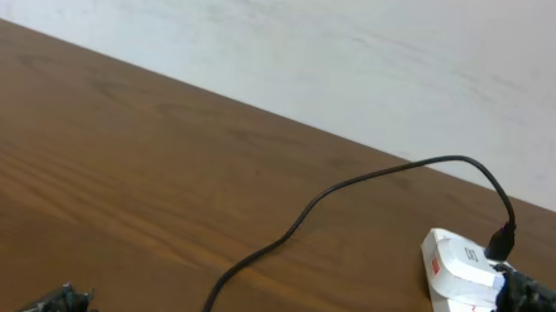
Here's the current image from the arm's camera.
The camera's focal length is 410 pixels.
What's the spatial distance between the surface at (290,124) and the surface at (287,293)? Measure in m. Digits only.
0.319
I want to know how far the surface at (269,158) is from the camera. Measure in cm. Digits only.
49.8
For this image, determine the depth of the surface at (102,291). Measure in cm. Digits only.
27.9
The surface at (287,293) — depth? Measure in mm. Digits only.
320
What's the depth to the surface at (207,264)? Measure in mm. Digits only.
326
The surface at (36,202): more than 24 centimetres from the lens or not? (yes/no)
Yes
